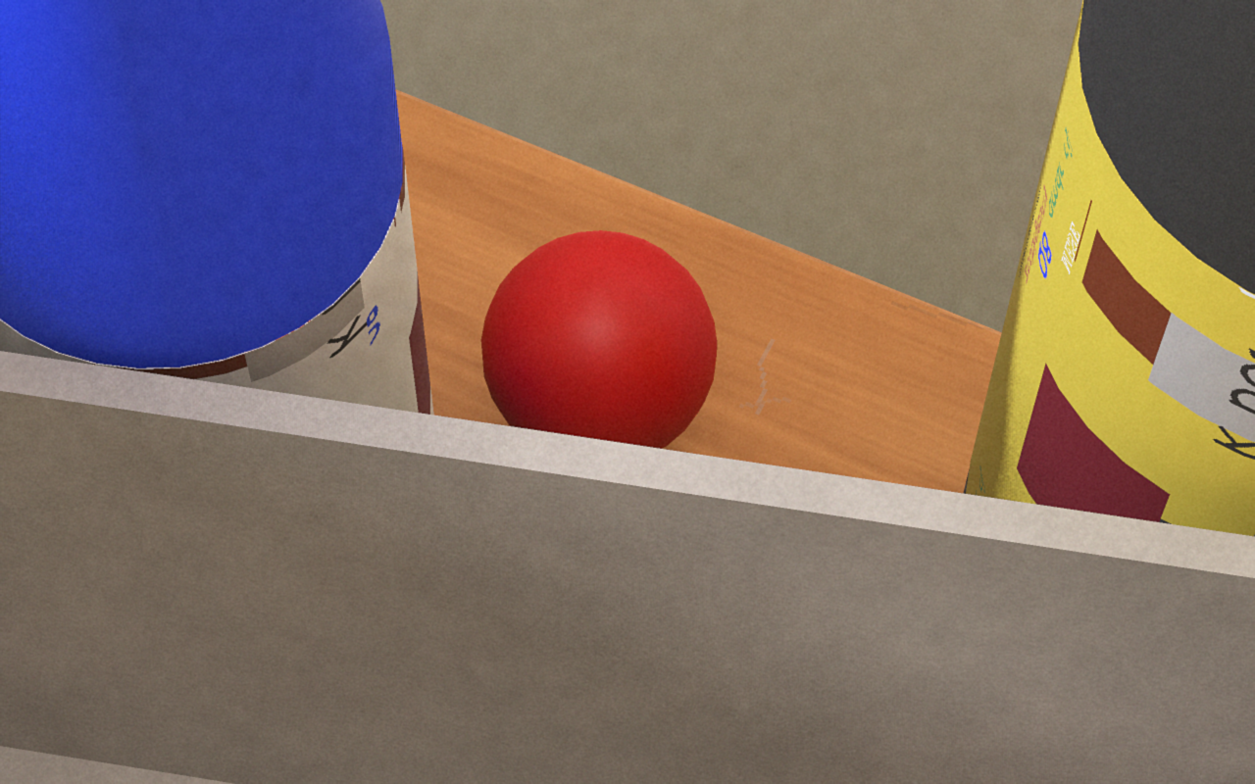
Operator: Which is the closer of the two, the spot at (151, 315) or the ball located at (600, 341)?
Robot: the spot at (151, 315)
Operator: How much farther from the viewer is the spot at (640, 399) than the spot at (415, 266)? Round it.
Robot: 6 cm
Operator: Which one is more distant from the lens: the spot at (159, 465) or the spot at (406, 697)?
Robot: the spot at (406, 697)
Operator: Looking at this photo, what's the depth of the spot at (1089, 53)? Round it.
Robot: 29 cm
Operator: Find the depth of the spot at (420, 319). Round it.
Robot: 36 cm
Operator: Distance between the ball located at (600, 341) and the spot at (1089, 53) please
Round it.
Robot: 14 cm
